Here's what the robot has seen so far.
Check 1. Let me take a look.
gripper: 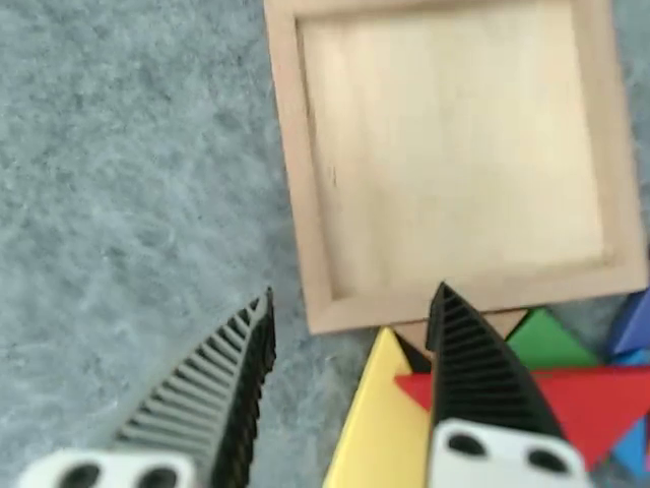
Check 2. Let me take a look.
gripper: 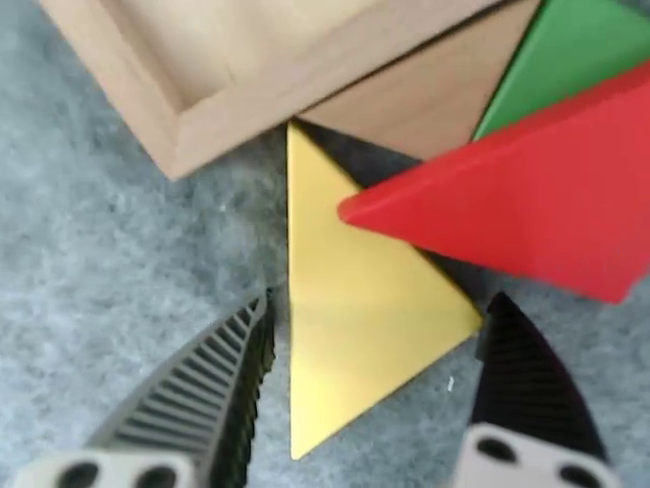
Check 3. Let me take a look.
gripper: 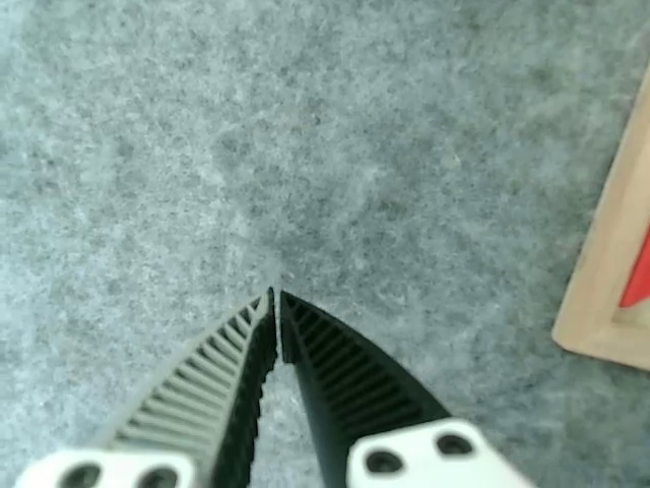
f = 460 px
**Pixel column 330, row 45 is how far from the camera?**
Close to 0.120 m.

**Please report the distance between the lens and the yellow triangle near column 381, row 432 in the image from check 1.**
Its depth is about 0.152 m.

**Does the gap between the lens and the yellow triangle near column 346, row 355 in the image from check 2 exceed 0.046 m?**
yes

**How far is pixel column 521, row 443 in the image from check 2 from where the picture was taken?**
Maybe 0.072 m.

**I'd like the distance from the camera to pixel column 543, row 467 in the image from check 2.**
It's roughly 0.068 m from the lens.

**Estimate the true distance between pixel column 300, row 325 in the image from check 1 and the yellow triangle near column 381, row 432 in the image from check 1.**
0.044 m or so.

